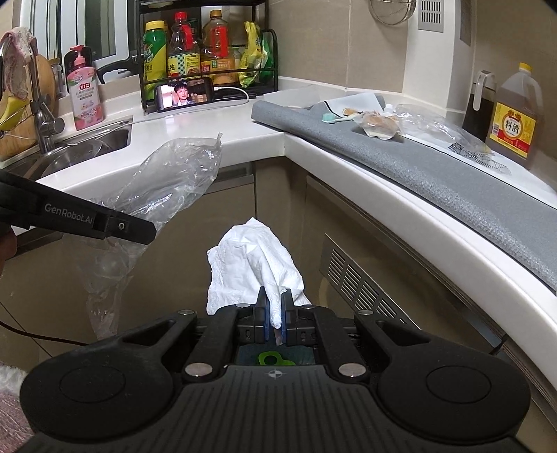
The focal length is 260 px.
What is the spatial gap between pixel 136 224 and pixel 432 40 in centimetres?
74.7

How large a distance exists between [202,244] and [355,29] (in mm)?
566

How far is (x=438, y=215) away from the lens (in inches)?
8.04

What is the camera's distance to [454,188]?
21.5 cm

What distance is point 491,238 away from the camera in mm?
171

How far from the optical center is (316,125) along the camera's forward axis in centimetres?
32.4

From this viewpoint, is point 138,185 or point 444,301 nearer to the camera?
point 138,185

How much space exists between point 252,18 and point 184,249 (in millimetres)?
816

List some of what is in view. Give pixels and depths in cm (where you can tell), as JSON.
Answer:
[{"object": "clear food packet", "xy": [377, 125]}, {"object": "phone", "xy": [185, 93], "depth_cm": 59.8}, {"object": "yellow-capped jug", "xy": [515, 117]}, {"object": "bottle rack", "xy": [205, 44], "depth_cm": 57.8}, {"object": "white paper towel", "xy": [251, 258]}, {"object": "grey mat", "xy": [435, 174]}]

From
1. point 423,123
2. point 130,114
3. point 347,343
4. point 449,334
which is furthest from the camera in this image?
point 130,114

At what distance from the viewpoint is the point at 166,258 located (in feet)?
1.34

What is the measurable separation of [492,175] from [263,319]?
0.38m

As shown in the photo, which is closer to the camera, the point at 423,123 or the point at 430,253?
the point at 430,253

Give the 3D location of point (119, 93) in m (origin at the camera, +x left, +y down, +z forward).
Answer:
(0.522, -0.458, 0.654)

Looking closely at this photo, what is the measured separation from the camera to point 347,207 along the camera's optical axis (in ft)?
1.09

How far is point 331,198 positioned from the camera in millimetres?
358

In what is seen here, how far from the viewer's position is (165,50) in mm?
521

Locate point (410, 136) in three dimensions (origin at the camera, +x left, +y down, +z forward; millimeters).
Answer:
(-233, -167, 389)
